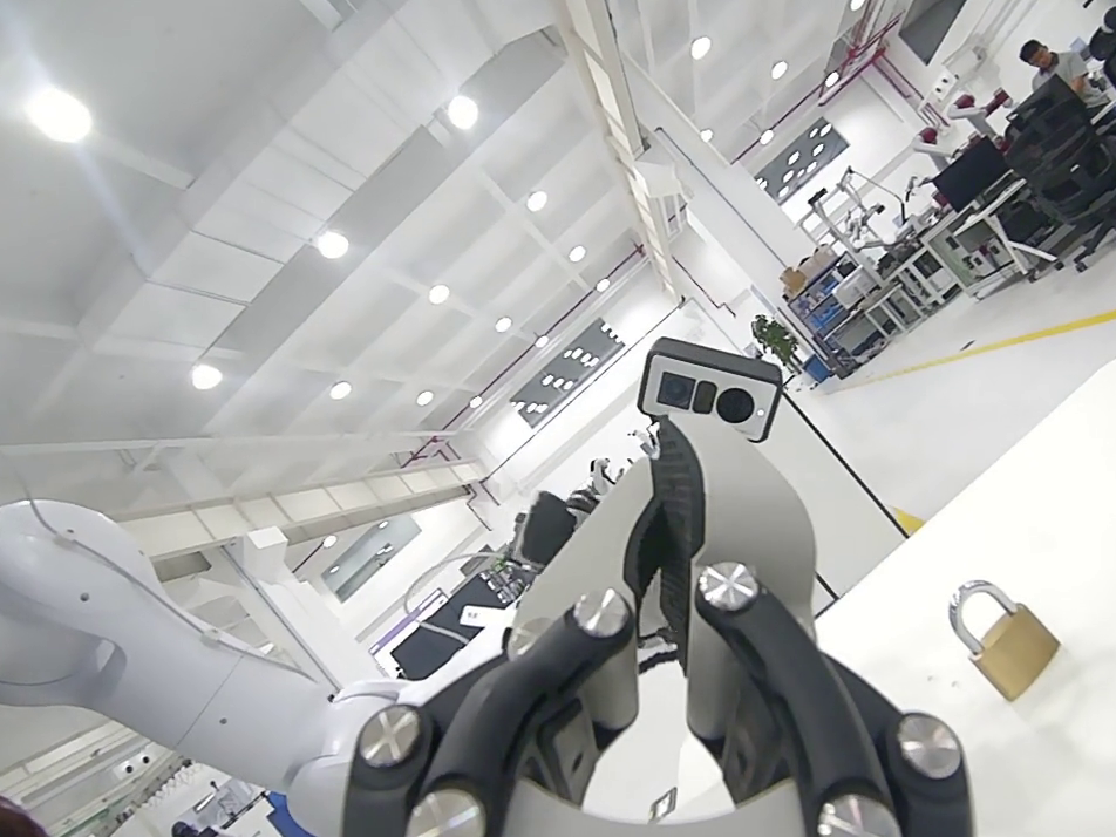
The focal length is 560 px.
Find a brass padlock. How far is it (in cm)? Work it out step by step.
Position in the image: (1016, 650)
Opposite edges: (971, 659), (1026, 607)
Apparent size = √((1026 − 971)² + (659 − 607)²) = 76 px
Real size ≈ 4.3 cm
Distance from the camera = focal length × real size / apparent size = 560 × 4.3 / 76 = 31.7 cm
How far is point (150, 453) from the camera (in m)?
3.752
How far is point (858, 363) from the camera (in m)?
6.007
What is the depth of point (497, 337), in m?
5.999
